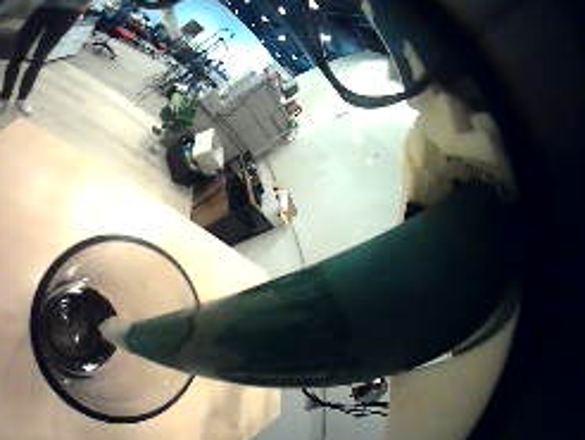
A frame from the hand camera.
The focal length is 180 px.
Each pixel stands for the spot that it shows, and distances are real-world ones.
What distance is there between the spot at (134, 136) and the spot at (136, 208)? 1.69 m
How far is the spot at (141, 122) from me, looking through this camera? 1.46 m
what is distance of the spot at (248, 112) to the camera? 1.84 m
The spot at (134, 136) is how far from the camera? 1.26 m
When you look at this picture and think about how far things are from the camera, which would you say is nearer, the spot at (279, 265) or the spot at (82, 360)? The spot at (82, 360)
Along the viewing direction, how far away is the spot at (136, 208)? 0.32 m
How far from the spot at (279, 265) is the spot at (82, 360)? 1.49 m
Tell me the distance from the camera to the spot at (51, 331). 0.04 m
